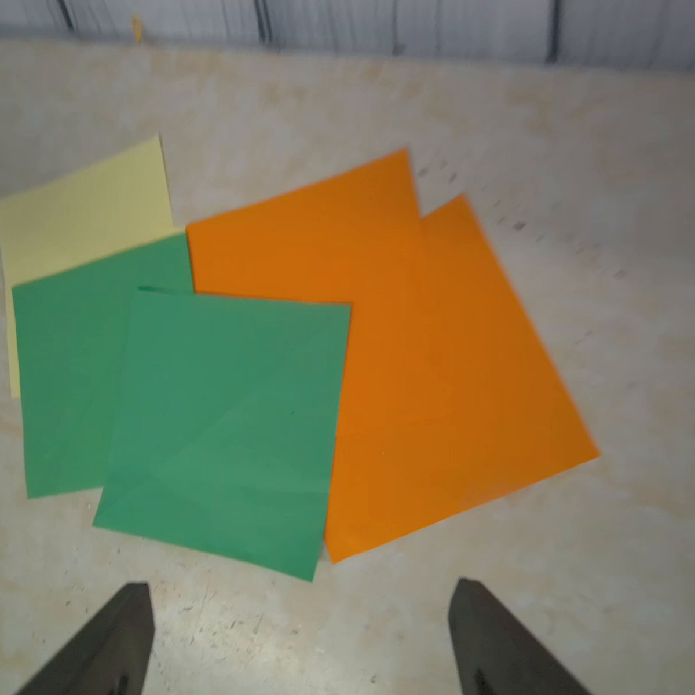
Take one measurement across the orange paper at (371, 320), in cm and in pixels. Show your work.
True span ≈ 26.0 cm
Edges: (304, 188), (466, 508)
Span in the image = sqrt((466 - 304)^2 + (508 - 188)^2) = 359 px
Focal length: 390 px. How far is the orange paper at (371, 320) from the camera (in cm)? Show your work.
Distance from the camera = focal length * true span / span in the image = 390 * 26.0 / 359 = 28.2 cm
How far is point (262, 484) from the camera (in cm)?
30.7
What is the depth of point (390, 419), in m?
0.288
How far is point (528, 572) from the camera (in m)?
0.256
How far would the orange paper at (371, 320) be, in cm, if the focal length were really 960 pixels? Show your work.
Distance from the camera = focal length * true span / span in the image = 960 * 26.0 / 359 = 69.5 cm
